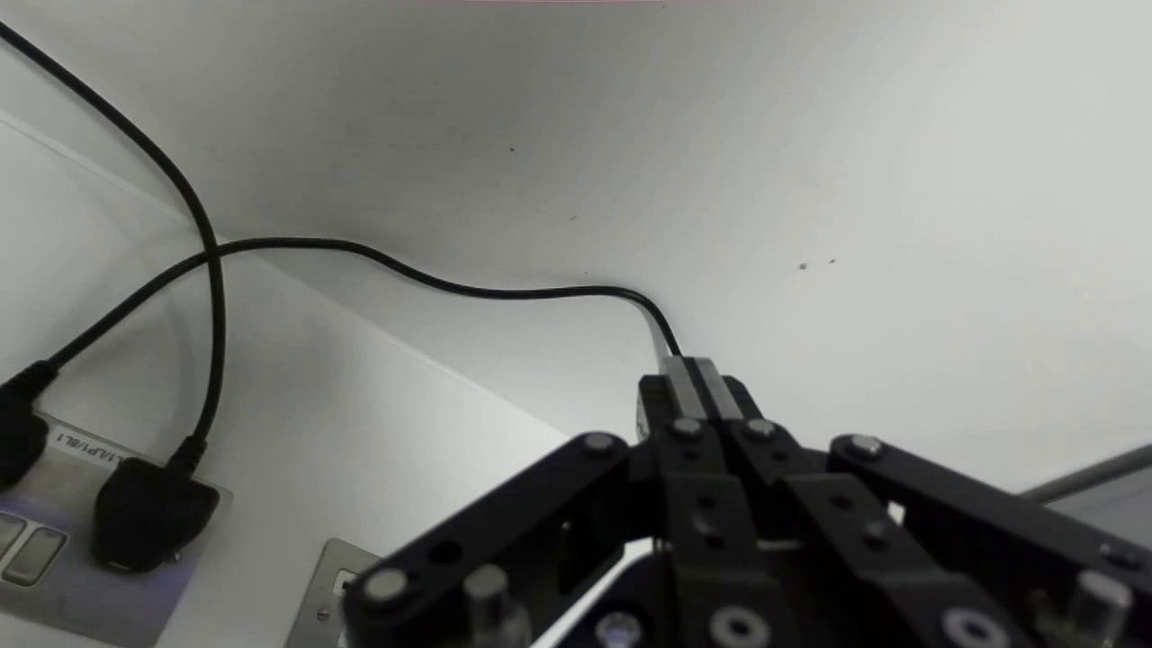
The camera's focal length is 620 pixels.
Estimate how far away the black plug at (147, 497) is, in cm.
30.7
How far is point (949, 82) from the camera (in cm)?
32.9
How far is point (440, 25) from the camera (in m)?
0.33
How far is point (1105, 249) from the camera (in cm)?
38.9
